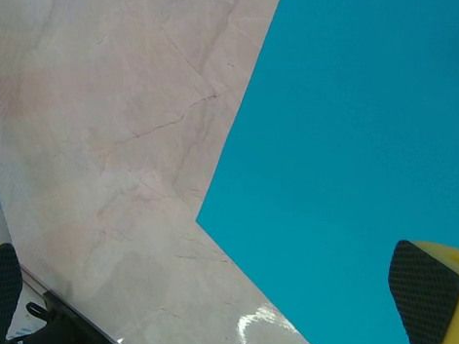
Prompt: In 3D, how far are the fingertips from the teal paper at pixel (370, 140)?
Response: About 10.2 centimetres

